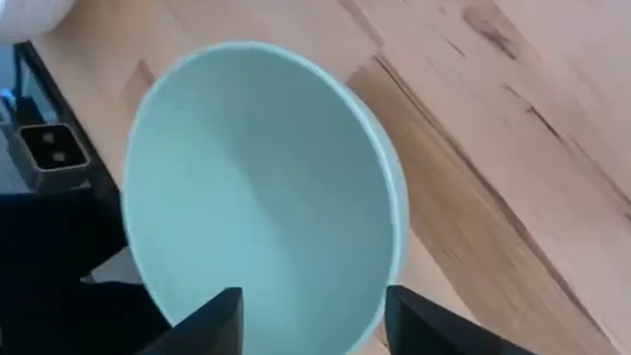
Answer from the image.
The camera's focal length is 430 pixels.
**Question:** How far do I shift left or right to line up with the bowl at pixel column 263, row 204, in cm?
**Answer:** Laterally, the bowl at pixel column 263, row 204 lies away from the gripper tips by 2 centimeters left.

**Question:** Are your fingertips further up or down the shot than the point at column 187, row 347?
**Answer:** The fingertips are further up in the shot.

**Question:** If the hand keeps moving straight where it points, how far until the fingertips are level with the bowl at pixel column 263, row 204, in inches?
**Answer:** The remaining forward travel before the fingers are even with the bowl at pixel column 263, row 204 is 6 inches.

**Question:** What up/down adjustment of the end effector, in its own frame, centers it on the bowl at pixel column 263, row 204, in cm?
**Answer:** The up/down move of the end effector in its own frame that lines it up with the bowl at pixel column 263, row 204 is 2 centimeters down.

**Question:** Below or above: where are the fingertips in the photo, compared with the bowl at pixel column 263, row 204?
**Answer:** In the photo, the fingertips are below the bowl at pixel column 263, row 204.

